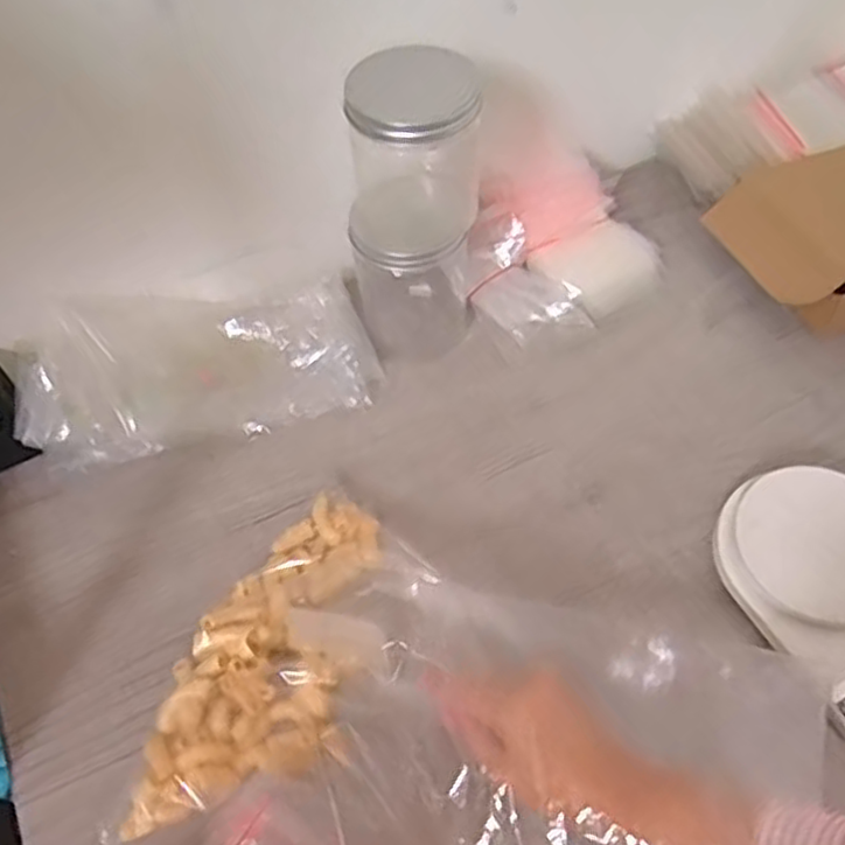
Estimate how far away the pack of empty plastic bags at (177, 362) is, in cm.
64.2
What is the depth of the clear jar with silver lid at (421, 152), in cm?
55.6
